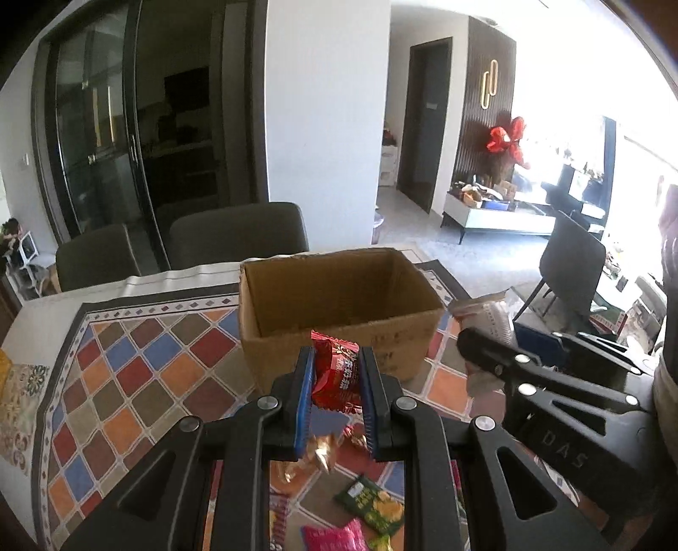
* **nearer to lens (the green packet at (x=371, y=502) / the spot at (x=420, y=122)):** the green packet at (x=371, y=502)
* **the red snack packet at (x=337, y=378) depth estimate:** 4.1 inches
* **camera depth of the spot at (x=334, y=204):** 54.4 inches
* **straight-line distance the colourful diamond-patterned cloth at (x=140, y=361) to the spot at (x=420, y=122):** 139.3 inches
